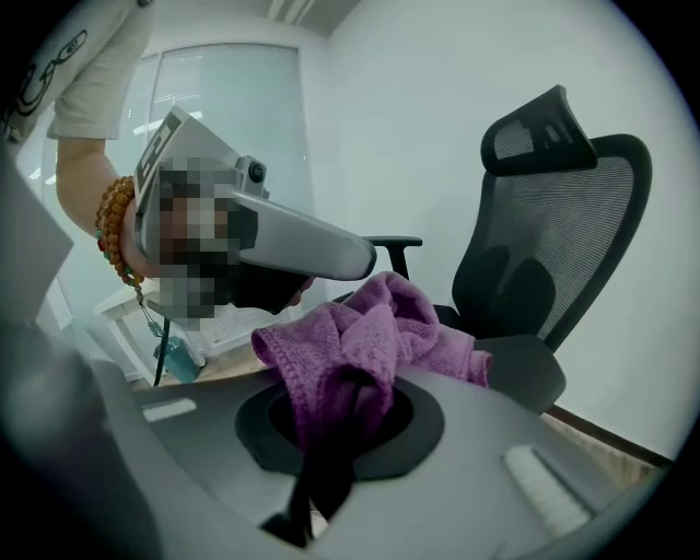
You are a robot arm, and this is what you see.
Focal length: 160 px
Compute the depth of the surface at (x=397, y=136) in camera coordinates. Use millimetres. 833
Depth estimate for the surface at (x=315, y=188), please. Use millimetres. 1316
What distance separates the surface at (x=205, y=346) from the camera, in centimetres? 112.5
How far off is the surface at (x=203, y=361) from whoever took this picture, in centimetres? 100.5
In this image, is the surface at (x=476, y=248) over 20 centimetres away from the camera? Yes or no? yes
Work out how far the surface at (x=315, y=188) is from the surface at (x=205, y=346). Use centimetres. 171.0
